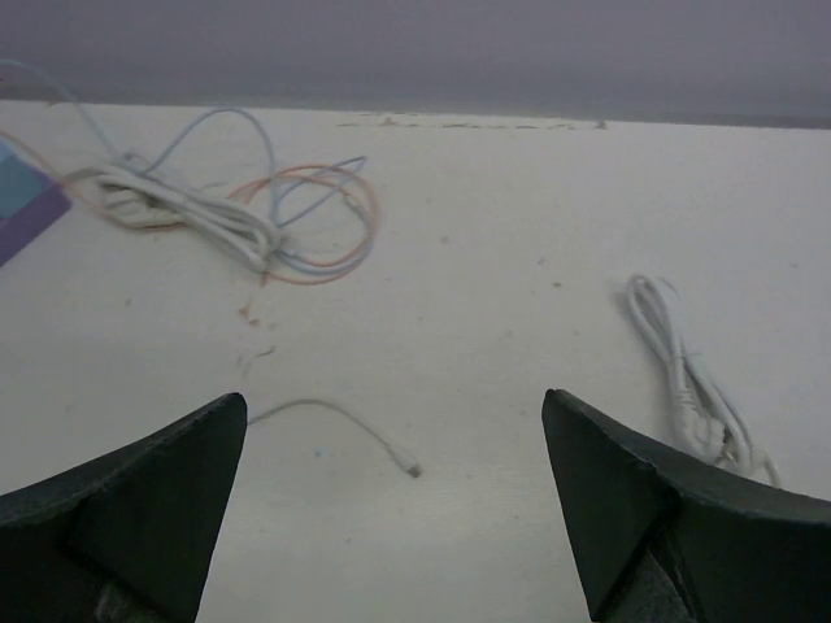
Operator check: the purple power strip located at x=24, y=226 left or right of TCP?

left

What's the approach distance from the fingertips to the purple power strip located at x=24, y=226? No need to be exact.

0.25 metres

